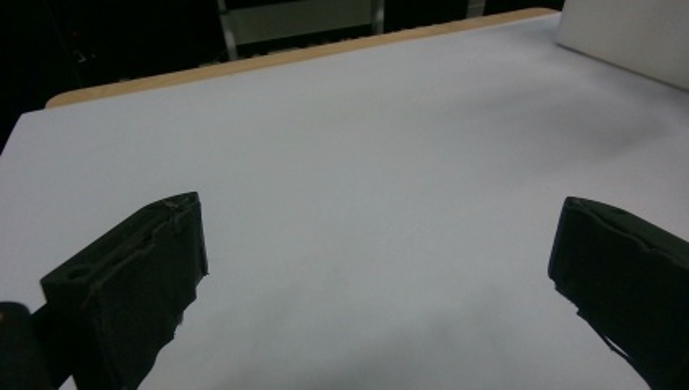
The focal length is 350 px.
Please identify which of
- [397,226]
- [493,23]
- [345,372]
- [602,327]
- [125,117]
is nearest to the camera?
[602,327]

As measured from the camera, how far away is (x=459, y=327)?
163mm

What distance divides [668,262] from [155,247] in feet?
0.315

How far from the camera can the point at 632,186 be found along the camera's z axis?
0.235 metres

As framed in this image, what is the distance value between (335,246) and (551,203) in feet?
0.464

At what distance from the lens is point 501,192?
233 mm

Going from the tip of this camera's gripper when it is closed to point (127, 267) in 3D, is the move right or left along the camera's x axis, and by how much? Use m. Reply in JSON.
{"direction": "left", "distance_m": 0.048}

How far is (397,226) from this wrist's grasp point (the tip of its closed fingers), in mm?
101

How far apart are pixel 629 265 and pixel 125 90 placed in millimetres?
481

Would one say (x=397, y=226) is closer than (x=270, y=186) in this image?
Yes

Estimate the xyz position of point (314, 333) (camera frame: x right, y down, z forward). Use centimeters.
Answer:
(-1.4, 6.4, 16.2)

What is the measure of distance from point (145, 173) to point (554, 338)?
27.4 cm

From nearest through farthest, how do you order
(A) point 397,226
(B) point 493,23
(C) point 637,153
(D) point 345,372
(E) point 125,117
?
1. (D) point 345,372
2. (A) point 397,226
3. (C) point 637,153
4. (E) point 125,117
5. (B) point 493,23

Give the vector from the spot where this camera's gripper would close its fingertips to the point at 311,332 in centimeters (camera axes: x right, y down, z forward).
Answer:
(-2.5, 5.6, 4.9)

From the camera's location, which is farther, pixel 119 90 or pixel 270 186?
pixel 119 90

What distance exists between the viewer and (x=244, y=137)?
293 millimetres

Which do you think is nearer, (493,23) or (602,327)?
(602,327)

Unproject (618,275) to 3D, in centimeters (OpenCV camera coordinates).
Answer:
(5.7, 1.7, 7.3)

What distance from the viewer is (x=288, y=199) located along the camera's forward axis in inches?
9.19

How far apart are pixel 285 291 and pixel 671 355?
0.148m

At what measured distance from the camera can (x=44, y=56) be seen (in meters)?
1.080

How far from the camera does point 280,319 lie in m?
0.168

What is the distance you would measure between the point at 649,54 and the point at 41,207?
21.46 inches

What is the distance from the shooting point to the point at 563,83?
0.359 metres

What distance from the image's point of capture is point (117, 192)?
0.795 ft

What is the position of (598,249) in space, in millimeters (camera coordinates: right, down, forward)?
(56, 12, 77)

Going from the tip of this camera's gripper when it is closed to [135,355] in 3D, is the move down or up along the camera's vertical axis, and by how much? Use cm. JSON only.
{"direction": "down", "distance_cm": 2.2}
